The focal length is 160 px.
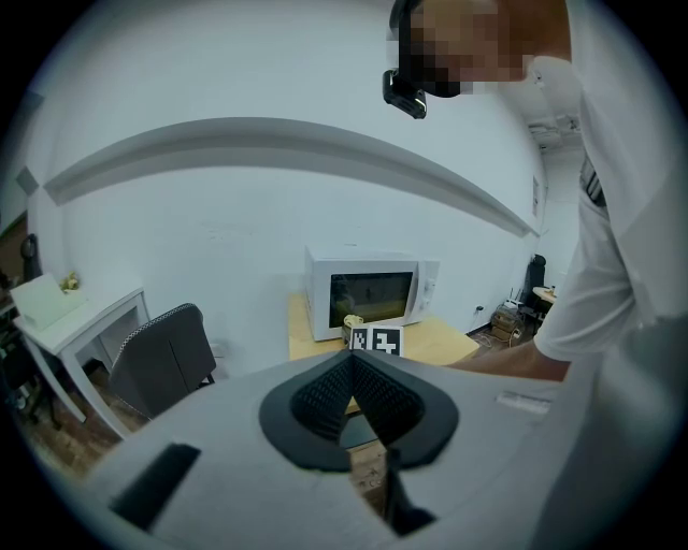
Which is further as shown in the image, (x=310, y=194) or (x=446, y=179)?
(x=446, y=179)

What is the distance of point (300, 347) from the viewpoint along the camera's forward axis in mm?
438

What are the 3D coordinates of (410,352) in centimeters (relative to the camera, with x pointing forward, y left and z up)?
(44.7, -19.0, -24.5)

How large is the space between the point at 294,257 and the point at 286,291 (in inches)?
7.16

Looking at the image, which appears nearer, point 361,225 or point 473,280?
point 361,225

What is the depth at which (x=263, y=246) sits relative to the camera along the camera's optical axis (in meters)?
0.704

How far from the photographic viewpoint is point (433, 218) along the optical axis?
3.225 ft

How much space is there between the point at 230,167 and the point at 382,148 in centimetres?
71.3

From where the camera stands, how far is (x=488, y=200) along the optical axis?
1047 millimetres

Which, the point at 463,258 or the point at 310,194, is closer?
the point at 310,194

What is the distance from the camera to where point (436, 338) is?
509 mm

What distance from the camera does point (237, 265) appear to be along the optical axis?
0.681 meters

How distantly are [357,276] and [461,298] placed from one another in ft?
4.583

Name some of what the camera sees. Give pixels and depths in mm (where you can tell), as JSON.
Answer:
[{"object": "cloth", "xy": [352, 319], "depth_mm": 413}, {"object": "worktop", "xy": [430, 337], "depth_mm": 515}, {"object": "microwave", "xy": [370, 297], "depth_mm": 471}, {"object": "chair", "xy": [161, 361]}]

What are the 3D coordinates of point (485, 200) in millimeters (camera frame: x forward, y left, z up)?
(1066, -1172, 618)

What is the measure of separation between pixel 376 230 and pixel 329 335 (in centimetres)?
62.6

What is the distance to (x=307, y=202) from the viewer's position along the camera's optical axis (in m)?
0.718

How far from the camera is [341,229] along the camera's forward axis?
804 millimetres
